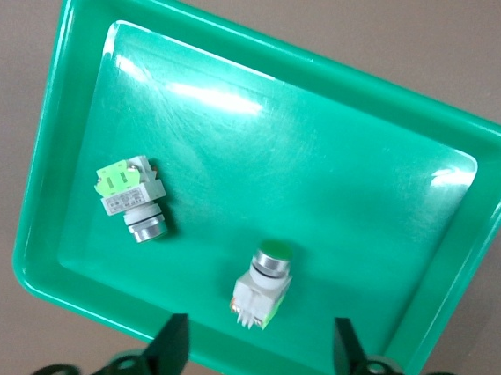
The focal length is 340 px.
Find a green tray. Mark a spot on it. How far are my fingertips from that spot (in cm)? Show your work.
Where the fingertips would meet: at (260, 344), depth ~ 16.4 cm
Green tray: at (389, 187), depth ~ 25.9 cm
Ahead = object depth - fingertip depth = 25.9 - 16.4 = 9.5 cm
Right of the fingertips ~ 9.2 cm
Down from the fingertips ~ -8.4 cm
Straight-line distance = sqrt(ahead**2 + right**2 + down**2) = sqrt(9.5**2 + 9.2**2 + (-8.4)**2) = 15.7 cm
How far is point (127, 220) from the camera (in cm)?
25.8
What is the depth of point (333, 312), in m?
0.28
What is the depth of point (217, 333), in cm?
29.6
